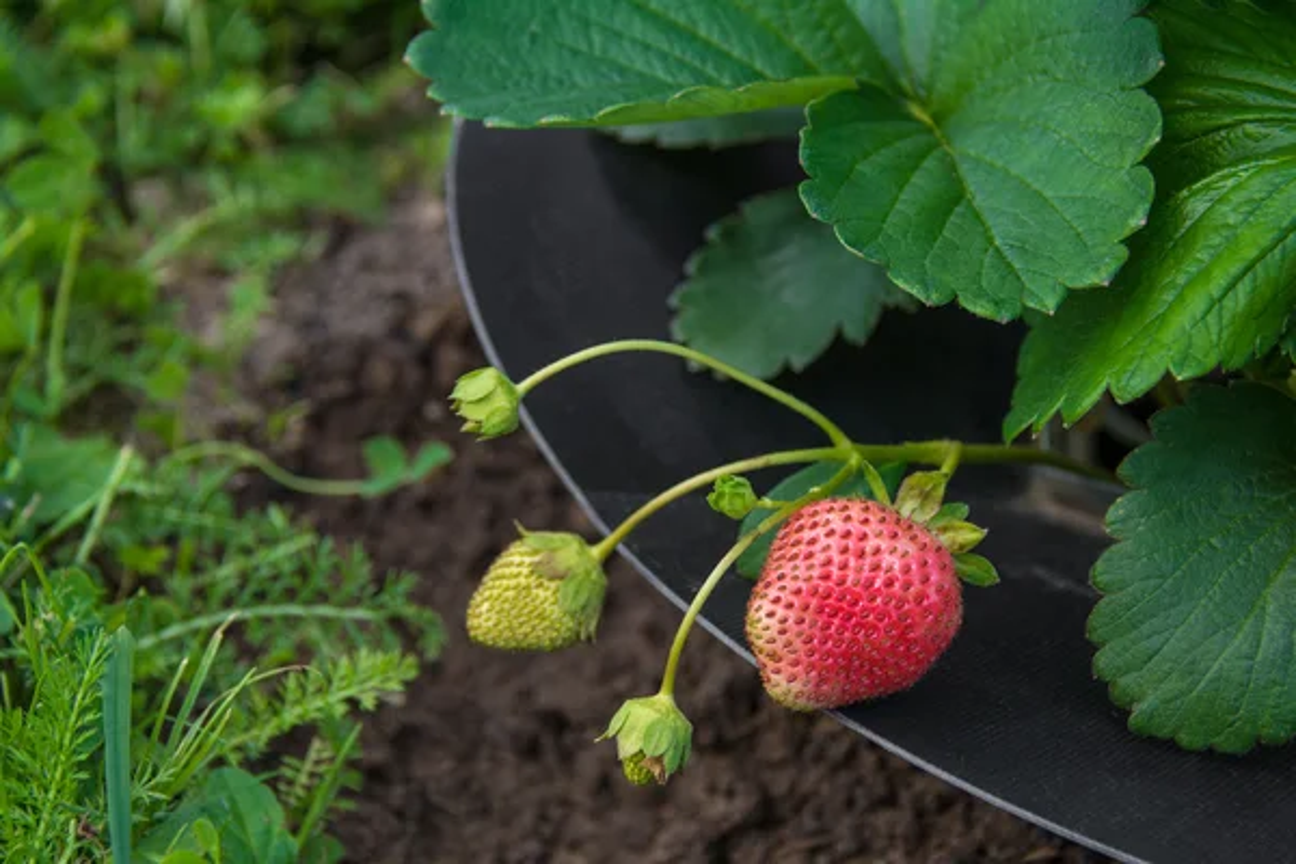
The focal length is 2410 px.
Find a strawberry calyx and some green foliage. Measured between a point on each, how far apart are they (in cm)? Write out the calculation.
Strawberry calyx: at (947, 523), depth: about 36.6 cm
Green foliage: at (1206, 575), depth: about 36.4 cm
Gap across the image: about 4.0 cm
Depth gap = 36.6 - 36.4 = 0.2 cm
Straight-line distance = sqrt(gap across the image^2 + depth gap^2) = sqrt(4.0^2 + 0.2^2) = 4.0 cm
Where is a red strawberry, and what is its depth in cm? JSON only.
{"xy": [852, 605], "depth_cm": 35.3}
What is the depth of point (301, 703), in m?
0.413
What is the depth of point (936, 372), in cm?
45.0
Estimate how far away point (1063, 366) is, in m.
0.371
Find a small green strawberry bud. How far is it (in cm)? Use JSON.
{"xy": [538, 595], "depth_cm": 37.3}
